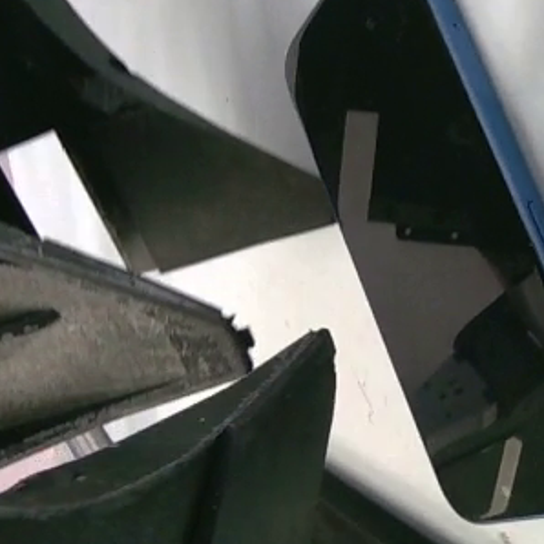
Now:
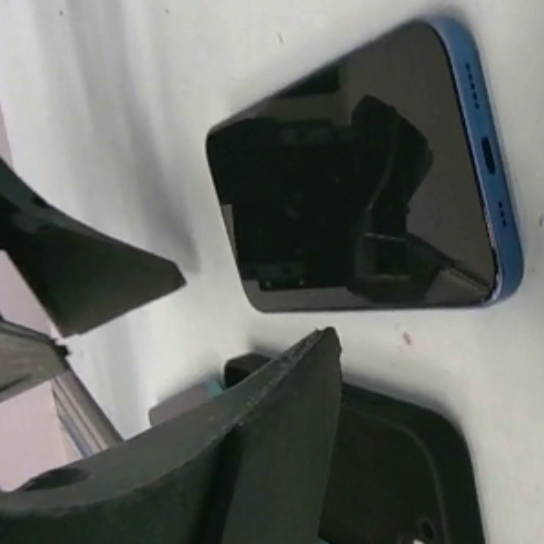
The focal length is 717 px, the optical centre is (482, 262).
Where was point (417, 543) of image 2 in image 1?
out of view
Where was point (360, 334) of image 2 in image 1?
[444, 502]
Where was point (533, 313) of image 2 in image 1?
out of view
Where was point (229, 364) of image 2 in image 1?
hidden
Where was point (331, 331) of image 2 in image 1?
on the gripper
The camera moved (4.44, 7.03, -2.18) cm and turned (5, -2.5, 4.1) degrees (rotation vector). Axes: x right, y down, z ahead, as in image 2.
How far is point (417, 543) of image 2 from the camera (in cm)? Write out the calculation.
Match in image 1: out of view, so can't triangulate
Depth by eye ≈ 23.6 cm
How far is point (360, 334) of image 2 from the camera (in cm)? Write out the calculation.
Match in image 1: (444, 502)
Lens distortion: small
Corrected for the turn = (444, 502) rotated by (-5, 2.5, -4.1) degrees = (495, 575)
Shift in y = 575 − 334 = 241 px
Pixels from centre = 575 − 262 = 313 px
Depth = (focal length × move down − pixels from centre × move ahead) ÷ shift = (717 × 7.03 − 313 × (-2.18)) ÷ 241 = (5040.51 − (-682.34)) ÷ 241 = 5722.85 ÷ 241 = 23.7 cm
